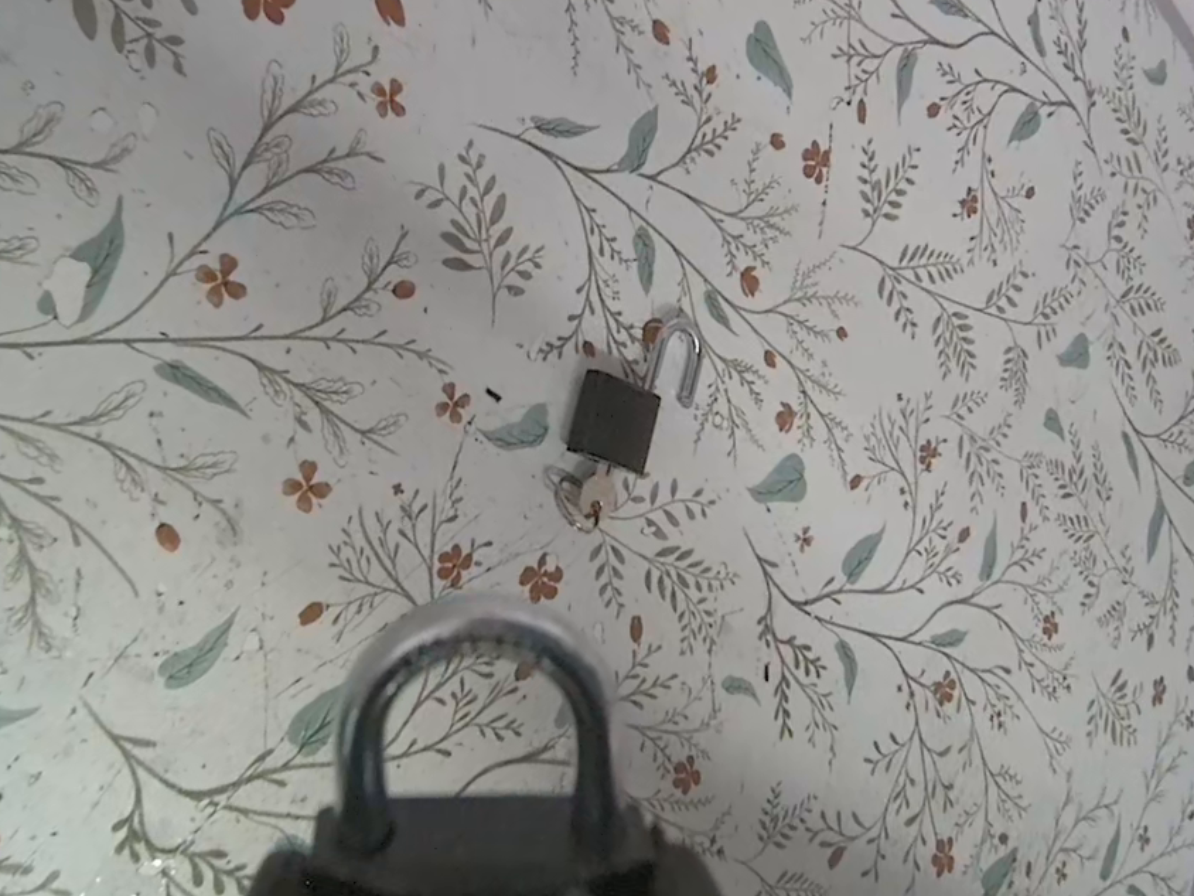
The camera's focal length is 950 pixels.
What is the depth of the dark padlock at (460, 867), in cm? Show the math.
Physical size ≈ 3.1 cm
Edges: (306, 858), (649, 878)
Apparent size = √((649 - 306)² + (878 - 858)²) = 344 px
Distance from the camera = focal length × physical size / apparent size = 950 × 3.1 / 344 = 8.6 cm
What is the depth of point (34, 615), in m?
0.250
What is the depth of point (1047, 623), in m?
0.494
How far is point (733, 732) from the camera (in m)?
0.380
